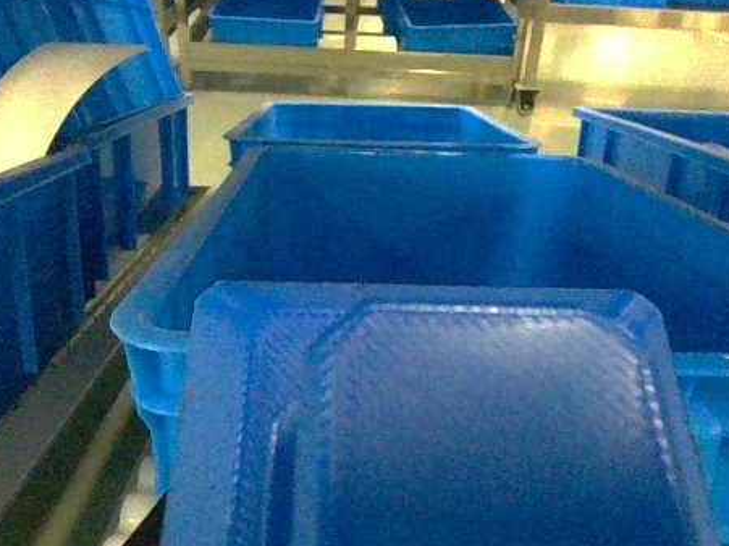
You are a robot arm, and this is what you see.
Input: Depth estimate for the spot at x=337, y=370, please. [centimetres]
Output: 7.1 cm.
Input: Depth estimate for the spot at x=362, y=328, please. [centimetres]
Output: 7.3 cm.
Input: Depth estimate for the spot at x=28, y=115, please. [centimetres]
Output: 53.1 cm.
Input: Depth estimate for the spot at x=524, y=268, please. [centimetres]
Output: 64.7 cm.
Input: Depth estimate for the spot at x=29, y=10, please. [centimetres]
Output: 59.9 cm.
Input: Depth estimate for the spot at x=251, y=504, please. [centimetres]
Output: 6.5 cm.
